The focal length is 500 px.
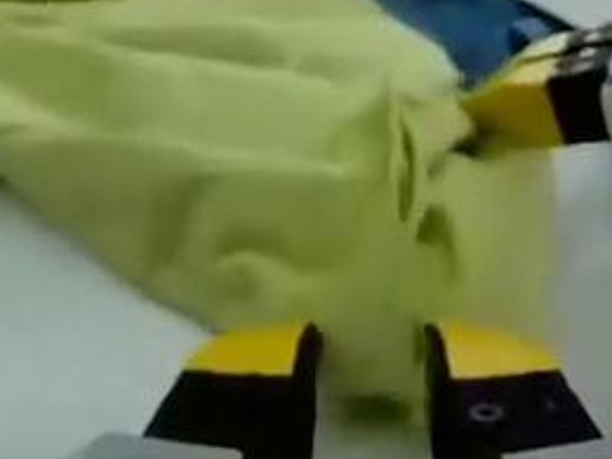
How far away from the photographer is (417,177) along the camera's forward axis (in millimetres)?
149

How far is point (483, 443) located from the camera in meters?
0.074

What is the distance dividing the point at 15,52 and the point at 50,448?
5.51 inches

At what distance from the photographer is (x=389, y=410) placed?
140 millimetres

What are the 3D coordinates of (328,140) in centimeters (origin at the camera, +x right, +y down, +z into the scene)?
(0.7, -2.9, 15.9)

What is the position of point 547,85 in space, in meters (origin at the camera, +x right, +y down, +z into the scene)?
(0.079, -0.045, 0.144)

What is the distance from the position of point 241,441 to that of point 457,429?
3.6 centimetres

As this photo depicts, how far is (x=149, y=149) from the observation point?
0.451 ft

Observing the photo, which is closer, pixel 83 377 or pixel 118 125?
pixel 83 377

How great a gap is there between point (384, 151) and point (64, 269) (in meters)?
0.107

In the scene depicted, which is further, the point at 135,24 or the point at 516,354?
the point at 135,24

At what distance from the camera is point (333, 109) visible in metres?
0.165

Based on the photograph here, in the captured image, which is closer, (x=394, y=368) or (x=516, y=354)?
(x=516, y=354)

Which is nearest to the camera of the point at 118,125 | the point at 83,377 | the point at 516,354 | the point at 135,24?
the point at 516,354

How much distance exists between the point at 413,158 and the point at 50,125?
117mm

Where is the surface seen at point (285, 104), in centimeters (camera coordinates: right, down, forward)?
(-0.7, -4.2, 16.6)

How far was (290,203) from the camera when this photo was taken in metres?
0.136

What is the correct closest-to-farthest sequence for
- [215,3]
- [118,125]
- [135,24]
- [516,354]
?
[516,354], [118,125], [135,24], [215,3]

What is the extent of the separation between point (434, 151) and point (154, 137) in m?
0.090

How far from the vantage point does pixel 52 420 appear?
11.8cm

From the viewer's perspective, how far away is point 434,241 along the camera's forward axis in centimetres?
14.8

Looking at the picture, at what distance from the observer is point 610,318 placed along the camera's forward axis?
0.171m
